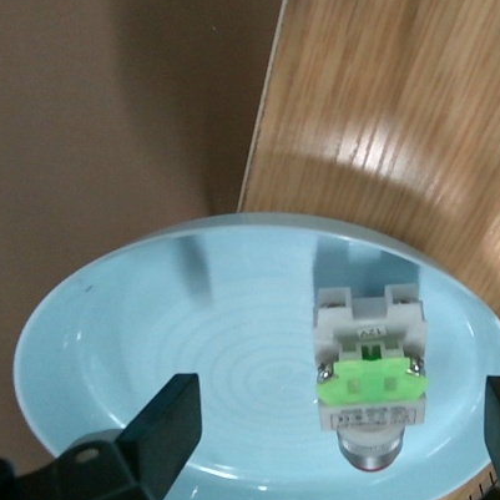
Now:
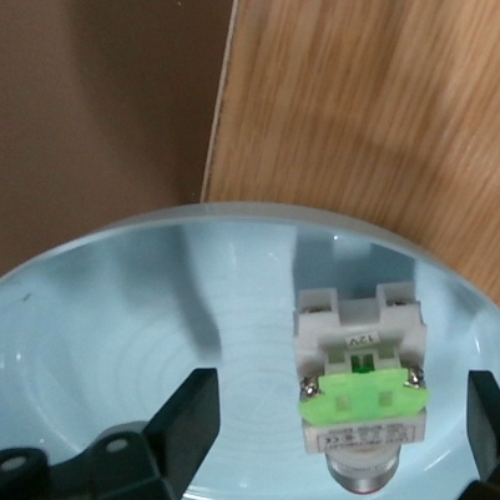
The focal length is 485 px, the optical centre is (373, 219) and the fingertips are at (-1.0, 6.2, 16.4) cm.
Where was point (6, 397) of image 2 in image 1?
[65, 374]
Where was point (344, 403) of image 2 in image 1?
[354, 386]
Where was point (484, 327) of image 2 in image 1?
[479, 324]
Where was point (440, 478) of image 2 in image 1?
[443, 465]
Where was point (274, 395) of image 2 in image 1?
[294, 382]
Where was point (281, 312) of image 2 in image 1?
[302, 307]
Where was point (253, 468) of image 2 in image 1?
[274, 448]
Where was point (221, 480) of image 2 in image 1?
[244, 459]
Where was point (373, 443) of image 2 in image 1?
[379, 423]
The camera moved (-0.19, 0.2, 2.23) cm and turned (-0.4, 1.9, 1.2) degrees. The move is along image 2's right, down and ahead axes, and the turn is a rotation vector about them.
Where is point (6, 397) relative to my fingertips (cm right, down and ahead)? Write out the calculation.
In image 1: (65, 374)
Lens distortion: small
With the camera's turn undone = (65, 374) rotated by (0.4, -1.9, -1.2) degrees = (46, 380)
Disparity in x = 46 - 6 = 40 px
Pixels from centre = 46 - 373 = -327 px
Depth = (focal length × move right - pixels from centre × move ahead) / disparity = (485 × (-0.19) - (-327) × 2.23) / 40 = (-92.15 - (-729.21)) / 40 = 637.06 / 40 = 15.9 cm
Right of the camera = (x - centre x) × depth / focal length = (6 - 373) × 15.9 / 485 = -12.0 cm
Down from the camera = (y - centre y) × depth / focal length = (397 - 219) × 15.9 / 485 = 5.8 cm
Offset = (right, down, depth) - fingertips = (-12.0, 5.8, 15.9) - (-1.0, 6.2, 16.4) = (-11.0, -0.4, -0.5) cm
Between the fingers? no
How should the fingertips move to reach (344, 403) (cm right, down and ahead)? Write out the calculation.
In image 1: (354, 386)
Lens distortion: small
With the camera's turn undone = (354, 386) rotated by (0.4, -1.9, -1.2) degrees = (341, 383)
Disparity in y = 383 - 403 = -20 px
Pixels from centre = 383 - 219 = 164 px
Depth = (focal length × move down - pixels from centre × move ahead) / disparity = (485 × 0.2 - 164 × 2.23) / (-20) = (97 - 365.72) / (-20) = -268.72 / (-20) = 13.4 cm
Right of the camera = (x - centre x) × depth / focal length = (344 - 373) × 13.4 / 485 = -0.8 cm
Down from the camera = (y - centre y) × depth / focal length = (403 - 219) × 13.4 / 485 = 5.1 cm
Offset = (right, down, depth) - fingertips = (-0.8, 5.1, 13.4) - (-1.0, 6.2, 16.4) = (0.2, -1.1, -3.0) cm
Between the fingers? maybe
